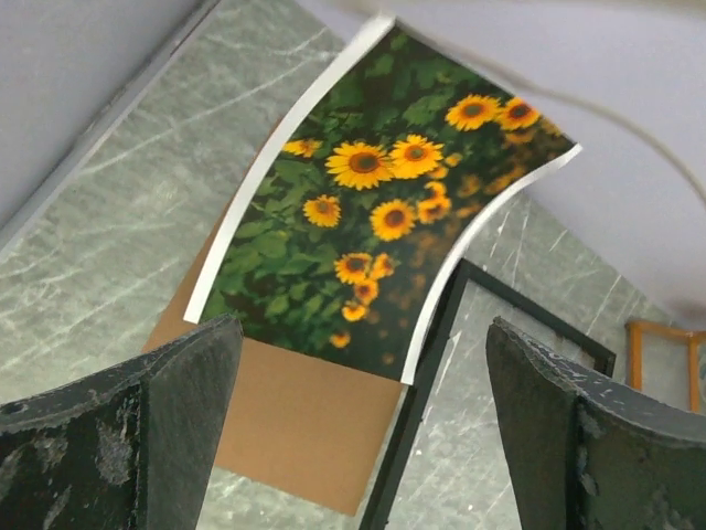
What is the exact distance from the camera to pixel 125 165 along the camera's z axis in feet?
1.755

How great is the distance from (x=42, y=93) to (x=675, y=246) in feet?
2.752

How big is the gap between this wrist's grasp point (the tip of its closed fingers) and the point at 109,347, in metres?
0.433

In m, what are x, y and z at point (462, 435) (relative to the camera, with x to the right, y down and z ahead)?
(0.152, 0.236, 0.649)

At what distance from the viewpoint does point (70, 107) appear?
1.552 ft

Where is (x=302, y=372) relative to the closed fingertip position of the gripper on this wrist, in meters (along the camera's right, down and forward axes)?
(-0.062, 0.110, 0.424)

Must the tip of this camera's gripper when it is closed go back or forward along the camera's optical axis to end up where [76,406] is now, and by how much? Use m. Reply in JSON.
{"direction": "back", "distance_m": 0.070}

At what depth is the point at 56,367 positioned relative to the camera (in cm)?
47.6

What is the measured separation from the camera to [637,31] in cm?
48.3

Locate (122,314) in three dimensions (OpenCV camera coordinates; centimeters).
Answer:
(-23.8, 5.1, 50.7)

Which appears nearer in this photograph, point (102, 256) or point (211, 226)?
point (102, 256)

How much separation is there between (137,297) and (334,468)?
0.298 meters

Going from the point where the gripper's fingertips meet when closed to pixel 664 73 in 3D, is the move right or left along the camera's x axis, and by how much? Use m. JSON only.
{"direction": "right", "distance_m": 0.343}

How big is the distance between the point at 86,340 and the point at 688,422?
530 millimetres

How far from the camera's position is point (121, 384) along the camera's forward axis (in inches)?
3.55

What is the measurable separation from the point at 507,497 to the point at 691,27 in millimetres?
617

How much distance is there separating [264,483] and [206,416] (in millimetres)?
462

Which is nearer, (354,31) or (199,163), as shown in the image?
(199,163)

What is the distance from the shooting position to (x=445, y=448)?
63.5cm

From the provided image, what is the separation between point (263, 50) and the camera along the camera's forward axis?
0.629 metres

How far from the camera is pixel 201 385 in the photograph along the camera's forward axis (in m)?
0.117

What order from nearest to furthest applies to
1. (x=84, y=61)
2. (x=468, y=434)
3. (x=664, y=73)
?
(x=84, y=61) → (x=664, y=73) → (x=468, y=434)

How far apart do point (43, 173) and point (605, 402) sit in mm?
572

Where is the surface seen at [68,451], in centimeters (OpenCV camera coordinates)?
(-4.0, 2.6, 6.9)

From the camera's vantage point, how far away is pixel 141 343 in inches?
20.06

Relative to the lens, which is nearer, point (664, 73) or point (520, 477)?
point (520, 477)

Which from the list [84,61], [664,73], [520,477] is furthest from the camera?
[664,73]
